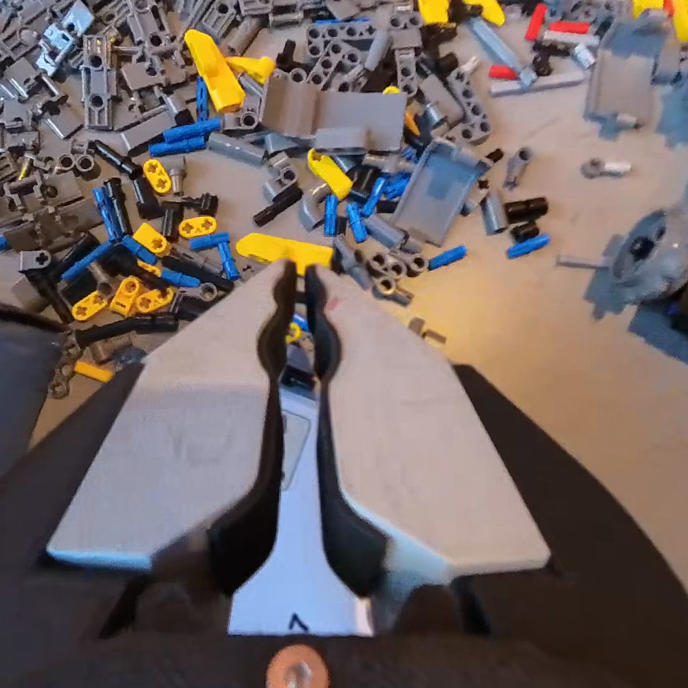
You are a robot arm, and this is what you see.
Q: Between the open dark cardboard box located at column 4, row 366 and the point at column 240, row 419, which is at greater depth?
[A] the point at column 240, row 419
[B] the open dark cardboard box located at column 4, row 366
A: B
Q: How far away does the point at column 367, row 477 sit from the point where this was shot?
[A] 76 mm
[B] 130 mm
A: A
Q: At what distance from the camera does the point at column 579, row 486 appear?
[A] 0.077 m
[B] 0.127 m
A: A
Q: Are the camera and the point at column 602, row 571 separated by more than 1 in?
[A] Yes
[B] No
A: A
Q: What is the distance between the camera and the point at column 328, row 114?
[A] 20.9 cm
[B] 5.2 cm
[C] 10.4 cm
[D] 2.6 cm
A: A
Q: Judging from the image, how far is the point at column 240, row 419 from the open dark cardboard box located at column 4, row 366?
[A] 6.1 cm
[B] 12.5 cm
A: B
